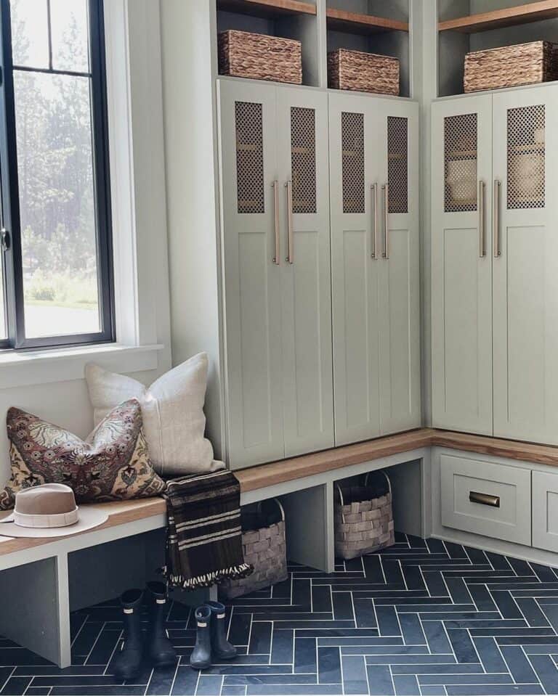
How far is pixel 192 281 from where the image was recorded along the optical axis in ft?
13.6

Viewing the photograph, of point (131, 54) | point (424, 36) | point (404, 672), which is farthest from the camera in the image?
point (424, 36)

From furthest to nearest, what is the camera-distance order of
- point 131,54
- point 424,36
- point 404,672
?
point 424,36, point 131,54, point 404,672

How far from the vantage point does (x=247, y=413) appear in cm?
416

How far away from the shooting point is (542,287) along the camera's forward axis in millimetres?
4422

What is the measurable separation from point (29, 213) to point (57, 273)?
10.7 inches

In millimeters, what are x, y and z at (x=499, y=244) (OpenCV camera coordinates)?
(1051, -495, 4531)

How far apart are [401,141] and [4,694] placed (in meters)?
3.07

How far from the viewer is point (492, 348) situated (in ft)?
15.2

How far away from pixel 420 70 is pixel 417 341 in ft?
4.50

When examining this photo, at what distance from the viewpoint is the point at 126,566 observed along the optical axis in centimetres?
419

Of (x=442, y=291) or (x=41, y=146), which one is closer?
(x=41, y=146)

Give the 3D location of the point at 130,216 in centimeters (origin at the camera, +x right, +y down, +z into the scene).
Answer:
(-64, -56, 407)

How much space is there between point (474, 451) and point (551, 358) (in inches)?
23.3

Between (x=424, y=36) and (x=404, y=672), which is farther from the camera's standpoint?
(x=424, y=36)

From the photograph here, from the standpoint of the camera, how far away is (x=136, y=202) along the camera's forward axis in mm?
4066

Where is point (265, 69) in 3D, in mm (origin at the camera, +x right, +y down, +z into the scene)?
(-58, -1213, 4133)

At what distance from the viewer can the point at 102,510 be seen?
3584 mm

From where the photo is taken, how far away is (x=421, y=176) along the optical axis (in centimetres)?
483

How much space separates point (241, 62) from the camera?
4039 millimetres

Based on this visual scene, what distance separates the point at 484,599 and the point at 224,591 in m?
1.10

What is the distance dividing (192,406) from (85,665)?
1084 millimetres

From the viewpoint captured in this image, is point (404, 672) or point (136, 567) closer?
point (404, 672)
